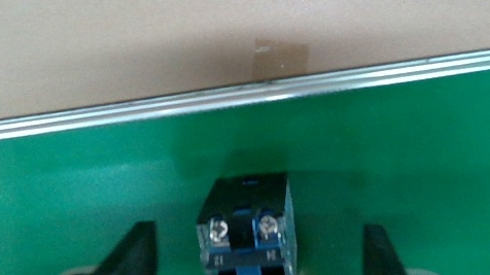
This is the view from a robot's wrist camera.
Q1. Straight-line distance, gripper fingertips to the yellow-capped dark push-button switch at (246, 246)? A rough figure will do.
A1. Around 4 cm

